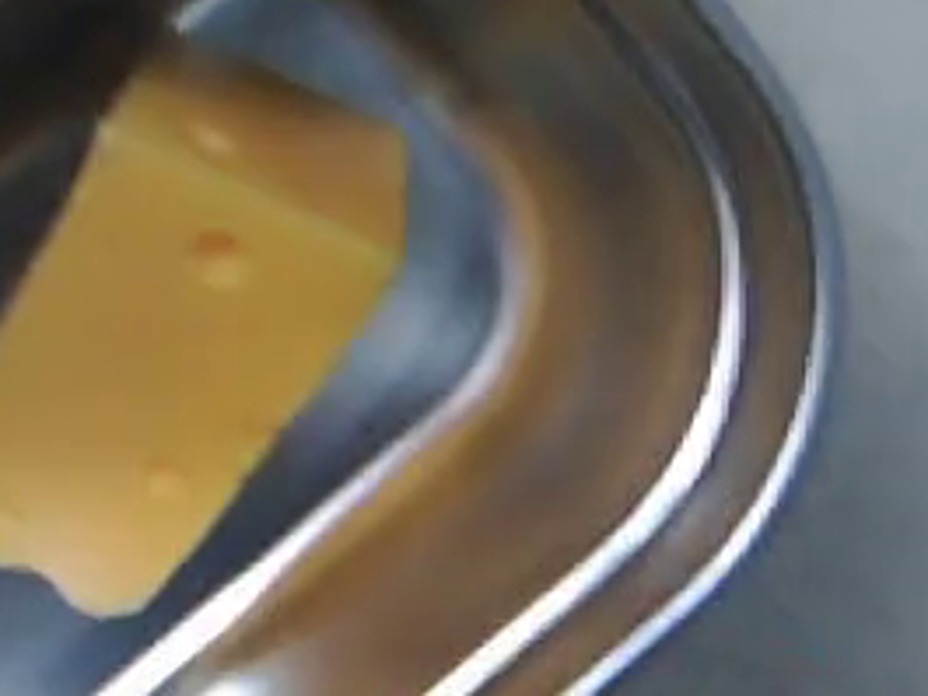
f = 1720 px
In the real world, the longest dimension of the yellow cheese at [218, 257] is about 63 mm.
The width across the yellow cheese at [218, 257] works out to 31 mm.
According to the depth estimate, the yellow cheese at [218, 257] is 170 mm from the camera.
